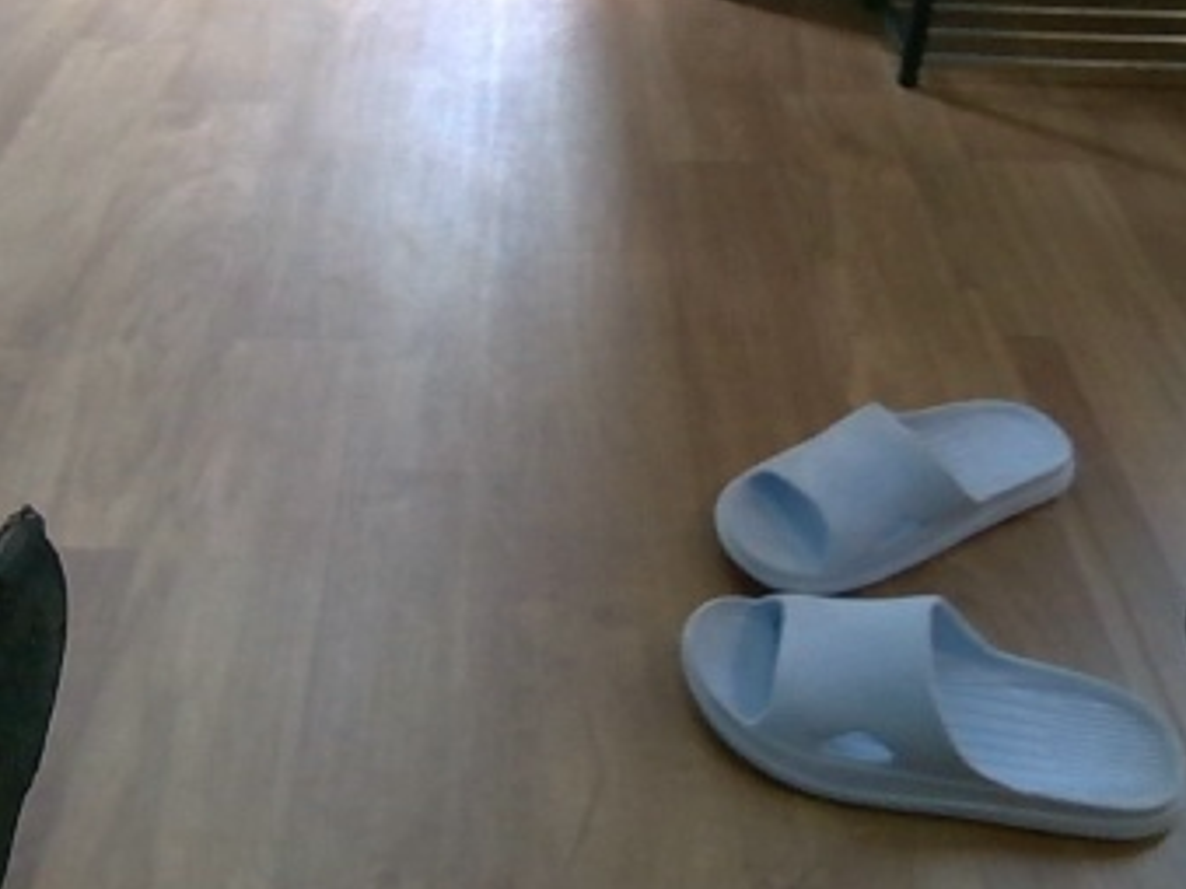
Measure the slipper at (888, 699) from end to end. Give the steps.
Real size ~ 23.2 cm
Endpoints: (685, 671), (1177, 741)
Apparent size = sqrt((1177 - 685)**2 + (741 - 671)**2) = 497 px
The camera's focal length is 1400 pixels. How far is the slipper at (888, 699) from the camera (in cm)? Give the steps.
Distance = focal length * real size / apparent size = 1400 * 23.2 / 497 = 65.4 cm
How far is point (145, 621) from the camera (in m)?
0.74
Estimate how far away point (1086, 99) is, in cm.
123.1
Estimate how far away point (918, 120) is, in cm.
120.3
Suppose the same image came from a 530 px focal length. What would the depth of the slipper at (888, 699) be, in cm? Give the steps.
Distance = focal length * real size / apparent size = 530 * 23.2 / 497 = 24.7 cm
